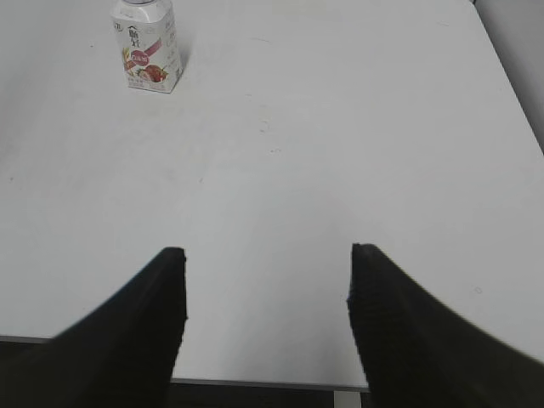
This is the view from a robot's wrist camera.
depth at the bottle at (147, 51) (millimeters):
453
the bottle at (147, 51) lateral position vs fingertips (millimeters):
125 left
